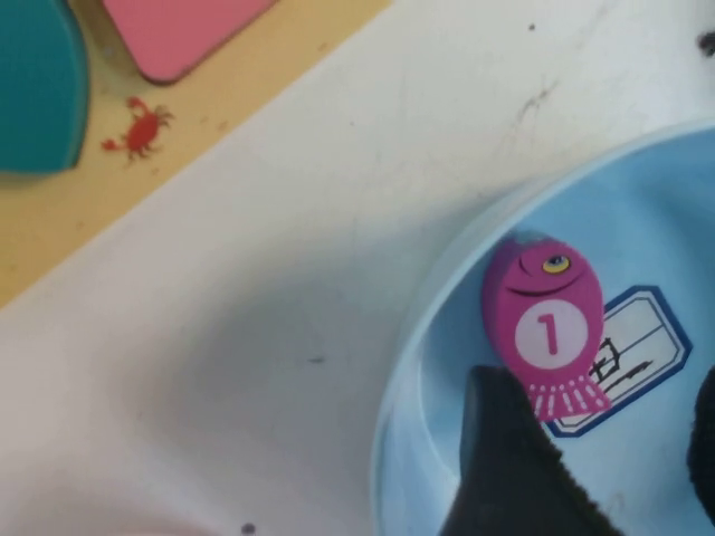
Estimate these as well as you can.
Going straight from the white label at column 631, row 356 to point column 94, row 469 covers 12.6 cm.
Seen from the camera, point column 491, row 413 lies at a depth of 9.3 cm.
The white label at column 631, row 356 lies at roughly 15.8 cm from the camera.
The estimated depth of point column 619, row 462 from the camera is 16.5 cm.
